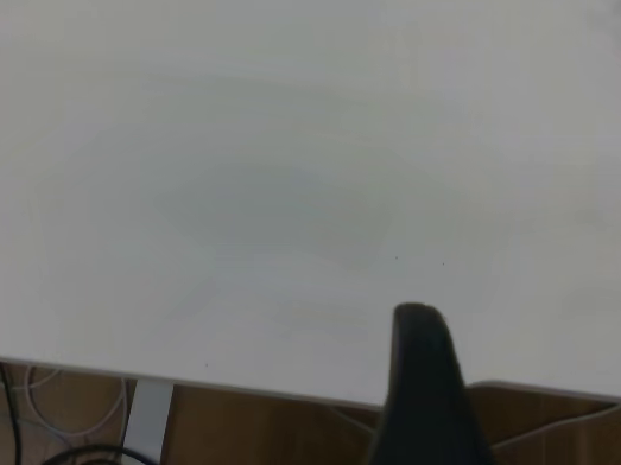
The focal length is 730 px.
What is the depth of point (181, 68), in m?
0.540
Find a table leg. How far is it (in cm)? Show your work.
Pixel: (150, 418)
Edge pixels: (129, 416), (166, 422)
Span in the image = sqrt((166 - 129)^2 + (422 - 416)^2) = 37 px
Real span ≈ 6.4 cm
Distance = focal length * real span / span in the image = 730 * 6.4 / 37 = 126.3 cm
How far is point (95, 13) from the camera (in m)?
0.558
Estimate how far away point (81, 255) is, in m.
0.475
